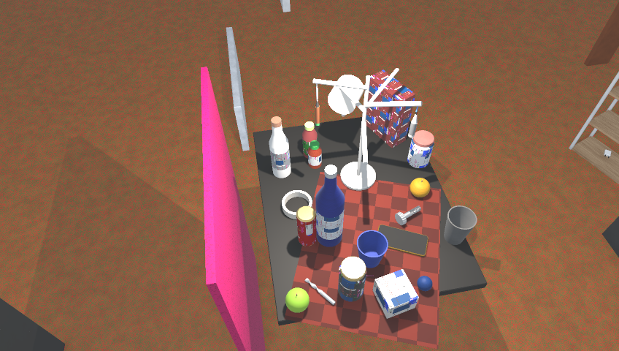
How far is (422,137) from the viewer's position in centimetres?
133.8

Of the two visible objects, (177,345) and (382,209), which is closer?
(382,209)

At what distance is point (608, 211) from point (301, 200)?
2007mm

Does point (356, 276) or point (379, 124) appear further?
point (379, 124)

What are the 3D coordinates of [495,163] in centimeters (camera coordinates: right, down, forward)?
(114.8, -7.4, 263.8)

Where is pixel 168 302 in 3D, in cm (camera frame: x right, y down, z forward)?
(-69.8, 62.9, 212.0)

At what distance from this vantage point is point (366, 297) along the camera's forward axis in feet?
3.718

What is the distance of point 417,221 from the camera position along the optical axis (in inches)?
50.32

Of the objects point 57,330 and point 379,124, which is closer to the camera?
point 379,124

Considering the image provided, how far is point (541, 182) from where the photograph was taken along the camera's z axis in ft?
8.323

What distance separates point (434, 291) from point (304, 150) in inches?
23.77

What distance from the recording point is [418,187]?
1.296 meters

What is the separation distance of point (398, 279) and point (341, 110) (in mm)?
516

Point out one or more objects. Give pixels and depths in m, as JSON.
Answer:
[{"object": "ball", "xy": [424, 283], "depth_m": 1.114}, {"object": "bottle", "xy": [329, 210], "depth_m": 1.088}, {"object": "jar", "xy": [420, 149], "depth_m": 1.336}]

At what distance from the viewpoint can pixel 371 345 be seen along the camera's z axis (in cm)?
196.5

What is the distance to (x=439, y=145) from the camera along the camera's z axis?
2.746m

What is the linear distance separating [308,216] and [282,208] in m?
0.178

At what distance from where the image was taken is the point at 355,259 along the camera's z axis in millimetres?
1056
